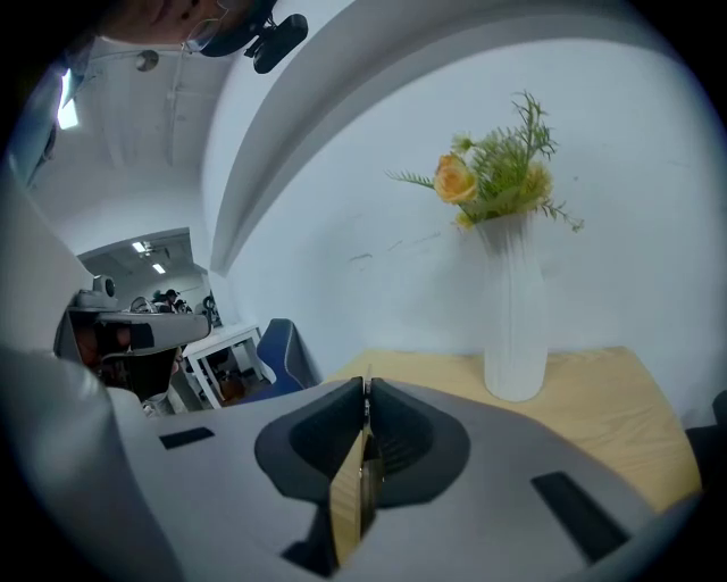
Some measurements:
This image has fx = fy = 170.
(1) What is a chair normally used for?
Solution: It is used for sitting on.
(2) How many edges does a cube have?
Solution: Twelve edges
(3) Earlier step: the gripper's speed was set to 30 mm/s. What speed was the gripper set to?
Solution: The gripper was set to 30 mm/s.
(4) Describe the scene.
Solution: A fisheye view shows a gripper in front of a light wooden table, where a tall white vase holds yellow and orange flowers against a pale wall. To the left are a blue chair, a white table and an opening into another room with ceiling lights. Part of a person's face with glasses shows at the top edge.
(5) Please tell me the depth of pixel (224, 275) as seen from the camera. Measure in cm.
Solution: 195.7 cm
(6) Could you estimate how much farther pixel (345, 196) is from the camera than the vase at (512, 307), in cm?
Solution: 25.5 cm
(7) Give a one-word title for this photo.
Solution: Bouquet
